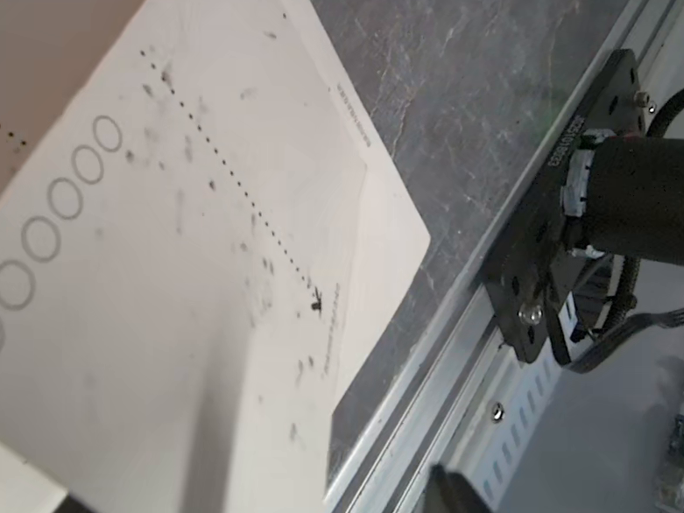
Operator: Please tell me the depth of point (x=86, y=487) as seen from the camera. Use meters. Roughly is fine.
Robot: 0.09 meters
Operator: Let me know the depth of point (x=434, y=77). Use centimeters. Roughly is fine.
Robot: 25 centimeters
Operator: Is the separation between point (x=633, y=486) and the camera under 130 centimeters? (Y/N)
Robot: Y
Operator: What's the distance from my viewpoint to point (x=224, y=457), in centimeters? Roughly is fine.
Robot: 12 centimeters
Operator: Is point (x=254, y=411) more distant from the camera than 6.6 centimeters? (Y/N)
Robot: Y
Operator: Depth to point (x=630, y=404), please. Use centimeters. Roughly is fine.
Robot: 49 centimeters
